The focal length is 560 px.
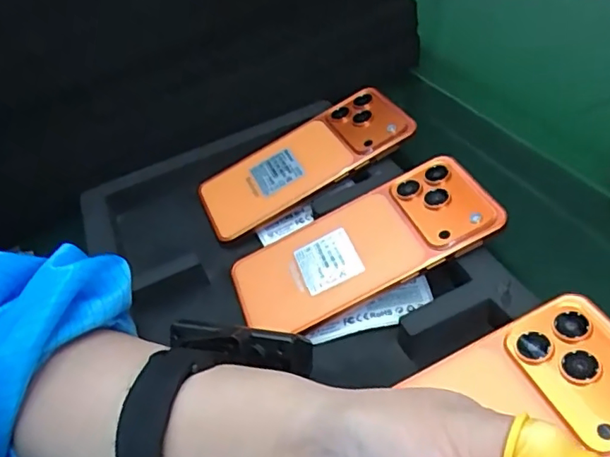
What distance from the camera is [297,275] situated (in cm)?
34.5

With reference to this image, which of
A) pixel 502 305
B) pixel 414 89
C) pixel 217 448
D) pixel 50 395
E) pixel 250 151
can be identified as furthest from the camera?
pixel 414 89

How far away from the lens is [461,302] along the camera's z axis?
0.989 feet

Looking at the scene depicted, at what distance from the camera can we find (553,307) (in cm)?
27.0

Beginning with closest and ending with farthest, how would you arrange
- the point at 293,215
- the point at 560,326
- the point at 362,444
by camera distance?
the point at 362,444, the point at 560,326, the point at 293,215

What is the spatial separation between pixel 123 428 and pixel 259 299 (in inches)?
5.51

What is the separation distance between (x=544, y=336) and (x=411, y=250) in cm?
9.1

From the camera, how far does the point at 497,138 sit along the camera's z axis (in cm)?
46.2

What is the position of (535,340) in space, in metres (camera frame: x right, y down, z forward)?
(0.110, 0.054, 0.266)

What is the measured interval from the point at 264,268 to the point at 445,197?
4.84 inches

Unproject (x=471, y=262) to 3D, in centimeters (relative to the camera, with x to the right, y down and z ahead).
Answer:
(9.7, 2.0, 32.1)

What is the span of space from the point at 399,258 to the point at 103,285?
0.536 feet

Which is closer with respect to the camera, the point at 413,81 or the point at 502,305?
the point at 502,305

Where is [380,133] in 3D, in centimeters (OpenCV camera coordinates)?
(5.6, -7.0, 40.7)

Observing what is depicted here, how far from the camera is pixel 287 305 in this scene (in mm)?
336

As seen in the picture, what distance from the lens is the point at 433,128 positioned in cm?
47.9

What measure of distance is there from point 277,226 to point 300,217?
0.062 feet

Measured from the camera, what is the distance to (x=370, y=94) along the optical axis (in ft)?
1.43

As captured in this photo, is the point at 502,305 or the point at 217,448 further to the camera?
the point at 502,305

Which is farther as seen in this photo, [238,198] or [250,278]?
[238,198]

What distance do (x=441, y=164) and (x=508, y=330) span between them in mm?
129

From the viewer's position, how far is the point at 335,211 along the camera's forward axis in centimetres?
37.4

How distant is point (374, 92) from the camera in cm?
43.5
